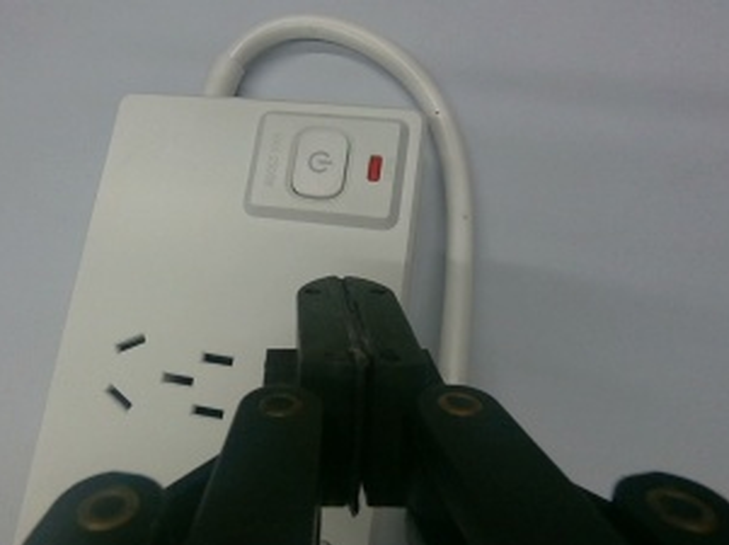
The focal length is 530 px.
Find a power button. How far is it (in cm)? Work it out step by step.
Pixel: (323, 144)
Edge pixels: (316, 198), (324, 130)
Size in pixels = √((324 − 316)² + (198 − 130)²) = 68 px
Actual size ≈ 1.8 cm
Distance = focal length × actual size ÷ size in pixels = 530 × 1.8 ÷ 68 = 14.0 cm
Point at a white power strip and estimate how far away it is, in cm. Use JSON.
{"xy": [257, 197], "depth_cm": 13.3}
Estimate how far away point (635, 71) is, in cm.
15.0
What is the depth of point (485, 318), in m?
0.14
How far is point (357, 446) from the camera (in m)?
0.07
